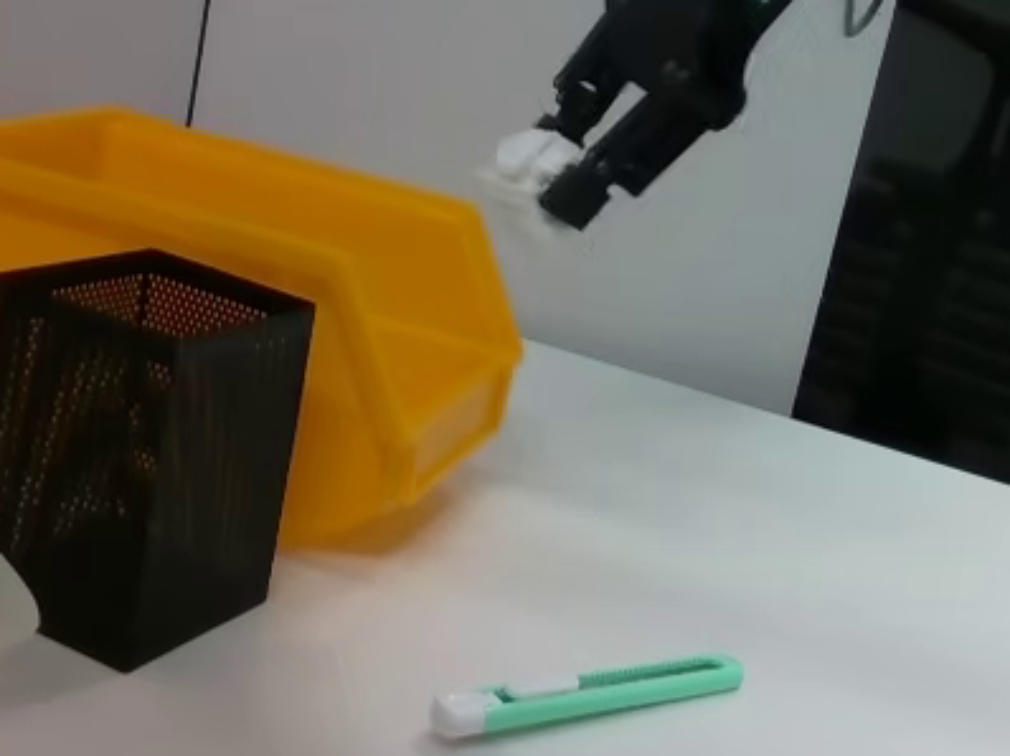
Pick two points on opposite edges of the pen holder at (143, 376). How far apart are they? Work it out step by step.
Real span ≈ 13.7 cm
Opposite edges: (103, 660), (161, 253)
Span in the image = sqrt((161 - 103)^2 + (660 - 253)^2) = 411 px
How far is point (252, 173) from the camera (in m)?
0.676
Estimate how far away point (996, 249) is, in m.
1.701
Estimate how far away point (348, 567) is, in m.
0.575
